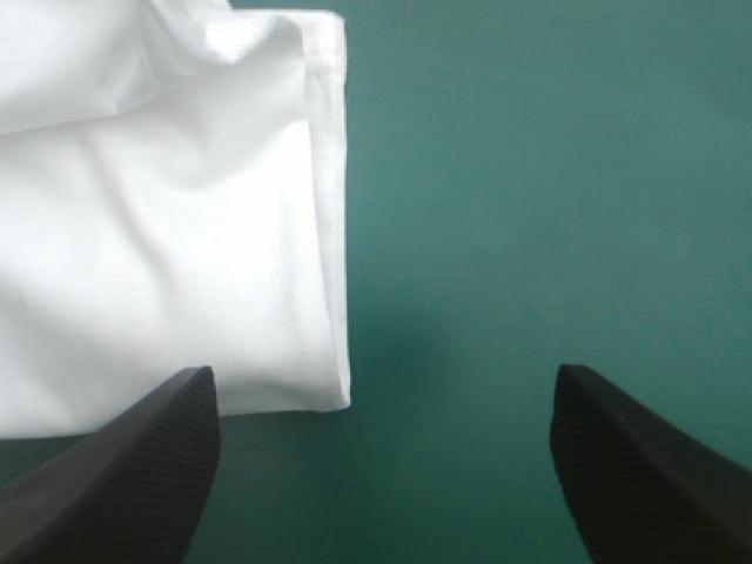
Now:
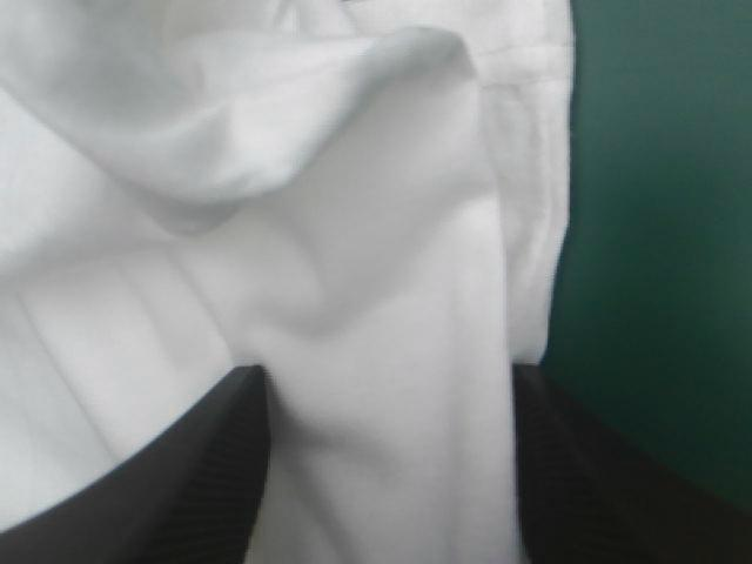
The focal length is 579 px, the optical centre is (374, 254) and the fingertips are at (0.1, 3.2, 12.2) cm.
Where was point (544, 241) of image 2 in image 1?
[334, 158]
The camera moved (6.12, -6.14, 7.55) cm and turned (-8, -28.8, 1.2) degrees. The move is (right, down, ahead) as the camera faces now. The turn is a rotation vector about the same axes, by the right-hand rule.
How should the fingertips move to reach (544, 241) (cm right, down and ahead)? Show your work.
In image 1: (334, 158)
Lens distortion: small
Corrected for the turn = (334, 158) rotated by (8, 28.8, -1.2) degrees = (644, 54)
Parallax in y = 54 - 241 = -187 px
Pixels from centre = 54 - 254 = -200 px
Depth = (focal length × move down - pixels from centre × move ahead) / parallax = (579 × (-6.14) - (-200) × 7.55) / (-187) = (-3555.06 - (-1510)) / (-187) = -2045.06 / (-187) = 10.9 cm
Right of the camera = (x - centre x) × depth / focal length = (544 - 374) × 10.9 / 579 = 3.2 cm
Down from the camera = (y - centre y) × depth / focal length = (241 - 254) × 10.9 / 579 = -0.2 cm
Offset = (right, down, depth) - fingertips = (3.2, -0.2, 10.9) - (0.1, 3.2, 12.2) = (3.1, -3.4, -1.3) cm
Between the fingers? no
